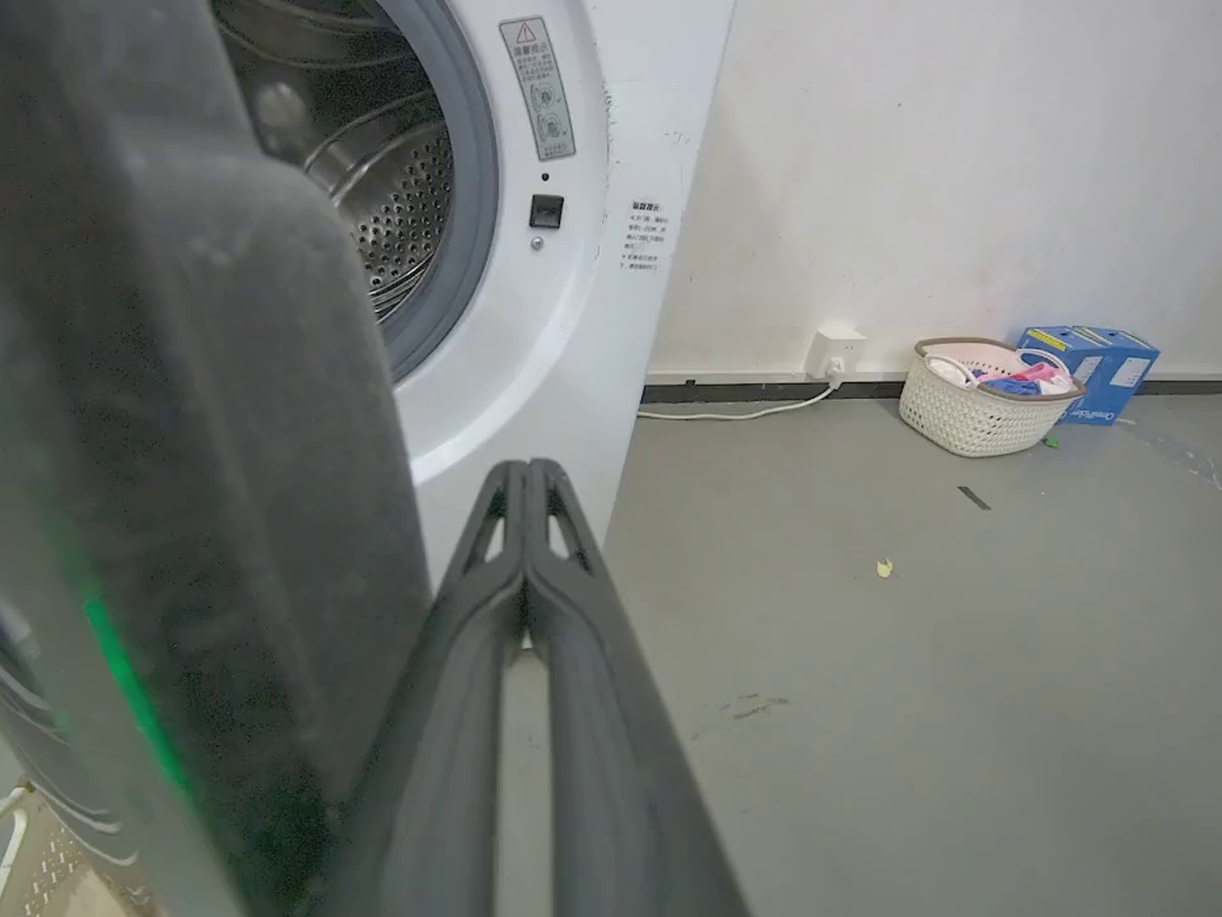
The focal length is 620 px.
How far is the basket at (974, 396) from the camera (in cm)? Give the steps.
Physical size ≈ 29.3 cm
Opposite edges: (907, 381), (1061, 416)
Size in the image = √((1061 − 907)² + (416 − 381)²) = 158 px
Depth = focal length × physical size ÷ size in the image = 620 × 29.3 ÷ 158 = 115.0 cm
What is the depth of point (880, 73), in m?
0.935
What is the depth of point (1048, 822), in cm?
60.1
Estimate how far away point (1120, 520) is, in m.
1.046
